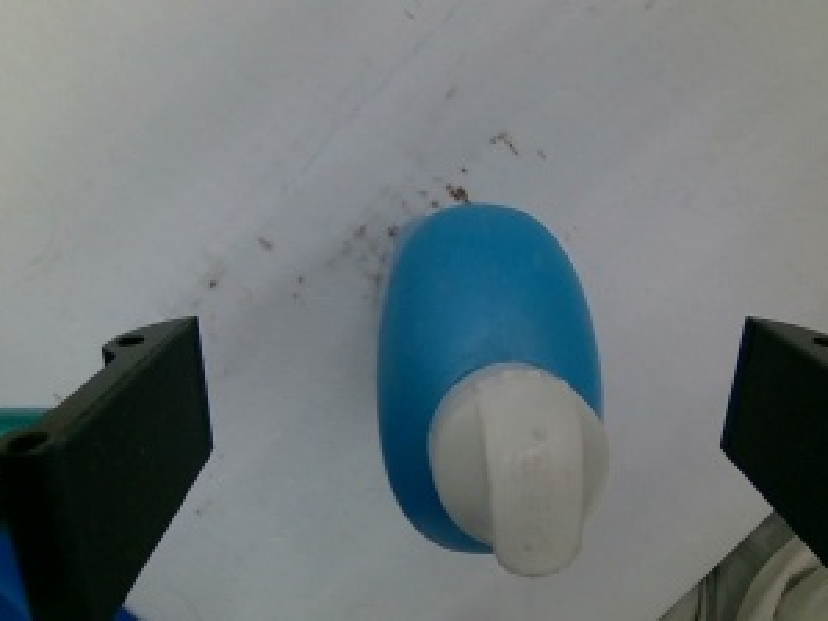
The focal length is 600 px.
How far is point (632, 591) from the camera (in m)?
0.318
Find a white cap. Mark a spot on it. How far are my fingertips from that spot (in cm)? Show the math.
Where the fingertips would meet: pixel (464, 372), depth ≈ 11.4 cm
White cap: pixel (516, 433), depth ≈ 9.9 cm
Forward = object depth - fingertip depth = 9.9 - 11.4 = -1.5 cm
Right of the fingertips ≈ 0.7 cm
Down from the fingertips ≈ 0.9 cm
Straight-line distance = √(forward² + right² + down²) = √((-1.5)² + 0.7² + 0.9²) = 1.9 cm
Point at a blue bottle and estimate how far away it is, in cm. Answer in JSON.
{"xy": [488, 364], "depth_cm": 11.7}
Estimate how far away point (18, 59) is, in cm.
26.0
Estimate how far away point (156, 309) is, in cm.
27.9
